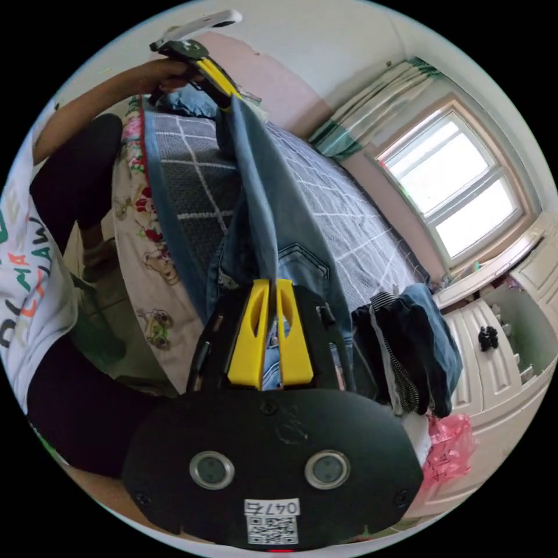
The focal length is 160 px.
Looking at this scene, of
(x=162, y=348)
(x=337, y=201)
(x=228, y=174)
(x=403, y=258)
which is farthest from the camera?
(x=403, y=258)

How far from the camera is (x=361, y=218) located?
999 millimetres

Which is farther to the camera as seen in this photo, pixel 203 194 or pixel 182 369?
pixel 203 194

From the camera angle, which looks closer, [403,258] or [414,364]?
[414,364]

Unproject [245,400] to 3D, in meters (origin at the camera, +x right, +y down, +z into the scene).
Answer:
(-0.012, 0.041, 0.046)

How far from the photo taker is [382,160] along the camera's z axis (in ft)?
4.739

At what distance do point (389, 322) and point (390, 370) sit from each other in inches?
5.20

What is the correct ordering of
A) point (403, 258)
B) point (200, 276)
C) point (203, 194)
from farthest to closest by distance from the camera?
point (403, 258), point (203, 194), point (200, 276)

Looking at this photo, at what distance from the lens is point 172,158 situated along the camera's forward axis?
275mm

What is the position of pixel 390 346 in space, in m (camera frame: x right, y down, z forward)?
(0.260, 0.154, 0.314)

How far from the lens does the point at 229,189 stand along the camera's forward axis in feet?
1.144

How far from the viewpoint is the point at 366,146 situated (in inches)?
54.90

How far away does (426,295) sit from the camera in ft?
1.229

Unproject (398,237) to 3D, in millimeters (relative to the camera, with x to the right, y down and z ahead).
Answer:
(1377, -511, 1568)

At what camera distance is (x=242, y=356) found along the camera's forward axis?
66mm

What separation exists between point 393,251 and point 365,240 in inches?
23.45

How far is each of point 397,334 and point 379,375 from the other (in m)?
0.148

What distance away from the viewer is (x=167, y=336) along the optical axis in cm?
18.2

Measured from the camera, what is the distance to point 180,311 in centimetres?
20.2

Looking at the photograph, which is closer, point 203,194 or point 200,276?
point 200,276

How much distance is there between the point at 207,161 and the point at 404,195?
198.5 centimetres

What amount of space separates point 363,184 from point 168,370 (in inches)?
88.94

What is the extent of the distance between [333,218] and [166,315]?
27.76 inches
